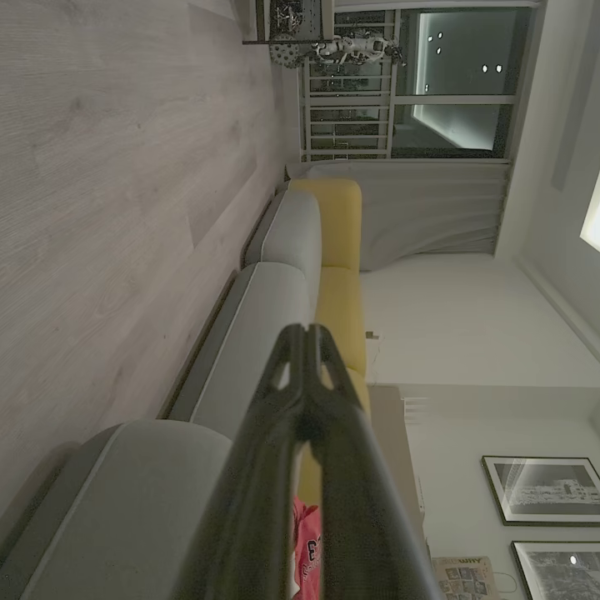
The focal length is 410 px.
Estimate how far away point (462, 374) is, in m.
2.655
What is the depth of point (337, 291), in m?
2.901
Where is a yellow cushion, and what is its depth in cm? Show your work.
Location: (338, 194)
Opposite edges: (325, 179), (325, 266)
Size in pixels = 266 - 179 = 87 px
Physical size ≈ 67.5 cm
Distance from the camera = focal length * physical size / size in pixels = 410 * 67.5 / 87 = 318.1 cm
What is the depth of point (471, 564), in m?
1.813
